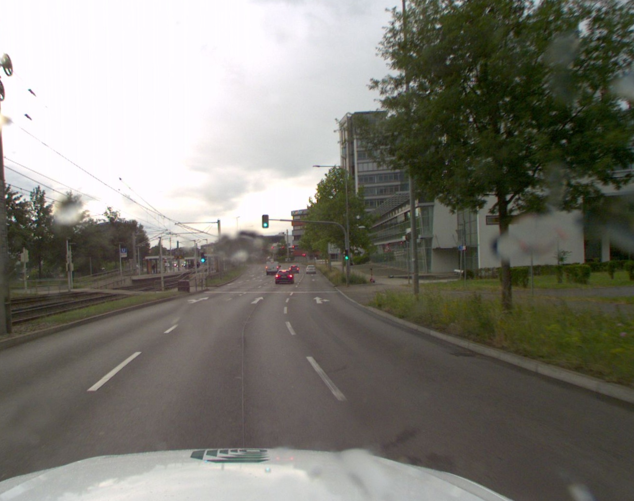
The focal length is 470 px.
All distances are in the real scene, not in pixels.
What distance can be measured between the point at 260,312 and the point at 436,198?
27.8 ft

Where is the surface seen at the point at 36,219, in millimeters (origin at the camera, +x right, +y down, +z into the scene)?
(-37643, -4214, 56887)

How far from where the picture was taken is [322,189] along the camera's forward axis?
164 feet

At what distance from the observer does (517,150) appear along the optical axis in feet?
35.4

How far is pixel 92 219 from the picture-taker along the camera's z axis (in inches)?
2811

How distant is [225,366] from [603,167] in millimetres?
7099

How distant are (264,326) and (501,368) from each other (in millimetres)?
6846

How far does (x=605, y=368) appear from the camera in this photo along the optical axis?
277 inches

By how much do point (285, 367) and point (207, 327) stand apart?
18.8 ft

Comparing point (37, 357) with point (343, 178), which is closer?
point (37, 357)

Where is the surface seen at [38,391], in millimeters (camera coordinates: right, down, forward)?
(-3672, 1840, 5506)

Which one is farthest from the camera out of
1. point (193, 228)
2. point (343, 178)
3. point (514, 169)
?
point (193, 228)

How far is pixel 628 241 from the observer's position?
195 feet

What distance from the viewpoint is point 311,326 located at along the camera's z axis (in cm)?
1355

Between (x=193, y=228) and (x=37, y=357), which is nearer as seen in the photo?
(x=37, y=357)

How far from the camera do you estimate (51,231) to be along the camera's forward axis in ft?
177

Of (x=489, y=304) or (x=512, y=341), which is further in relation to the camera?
(x=489, y=304)

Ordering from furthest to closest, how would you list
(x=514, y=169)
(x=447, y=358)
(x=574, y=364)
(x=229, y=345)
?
(x=514, y=169) → (x=229, y=345) → (x=447, y=358) → (x=574, y=364)

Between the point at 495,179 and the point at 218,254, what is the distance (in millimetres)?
58311

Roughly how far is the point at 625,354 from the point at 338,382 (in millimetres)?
3722

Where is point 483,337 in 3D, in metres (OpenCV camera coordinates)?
(3.17, 1.73, 10.17)

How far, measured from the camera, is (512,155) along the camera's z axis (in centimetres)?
1093

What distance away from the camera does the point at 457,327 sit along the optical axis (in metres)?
11.4
